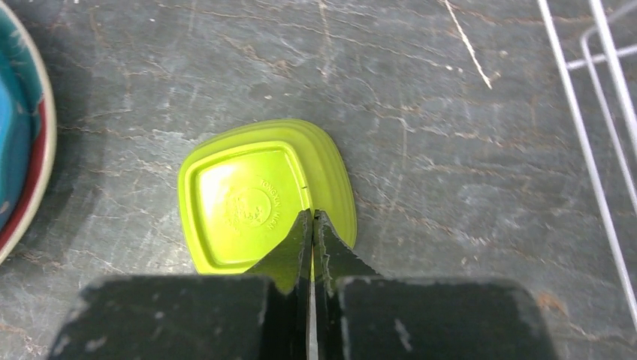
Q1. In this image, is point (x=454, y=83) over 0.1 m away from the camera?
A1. yep

